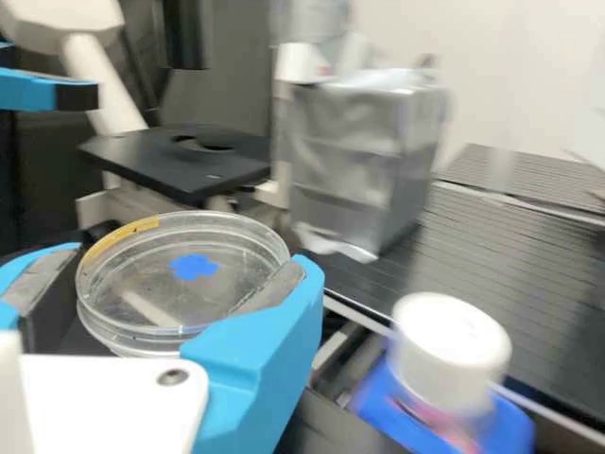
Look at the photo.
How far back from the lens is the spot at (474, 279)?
About 28.6 cm.
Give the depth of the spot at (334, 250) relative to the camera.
About 31.7 cm.
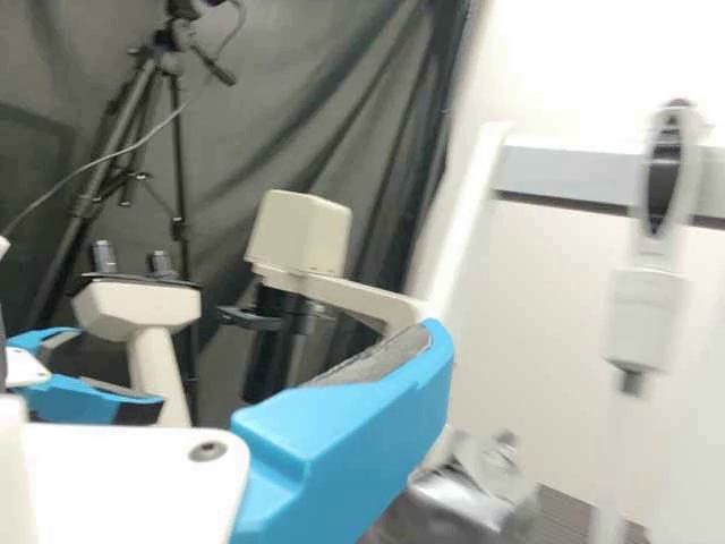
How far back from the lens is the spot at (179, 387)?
About 55.5 cm.
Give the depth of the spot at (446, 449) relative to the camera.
About 34.9 cm.
